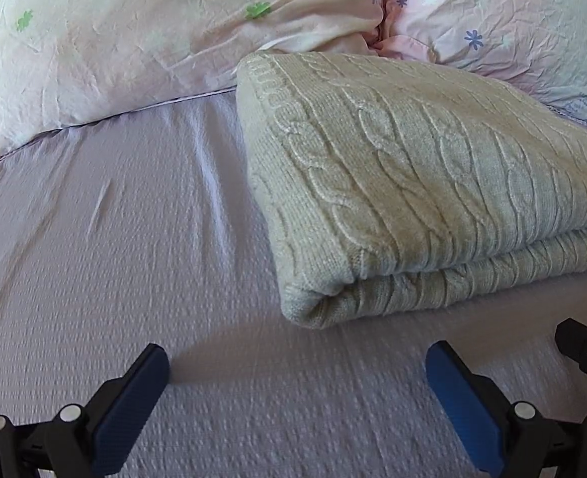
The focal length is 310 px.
Prompt: The lilac bed sheet at <98, 285> further away than pixel <459, 24>?
Response: No

Prompt: Pixel <447, 448> further away than pixel <420, 156>?
Response: No

Prompt: Pixel <356, 443> further away than pixel <430, 41>?
Response: No

Prompt: In this photo, does pixel <282, 444> lie less than 30 mm from the point the shot was taken from?
Response: No

Prompt: How far is pixel <415, 229> from me, looking through this camera?
Response: Around 92 mm.

Prompt: Find the real distance, not the image one, between pixel <415, 229> and the lilac bed sheet at <98, 285>.
Response: Around 135 mm.

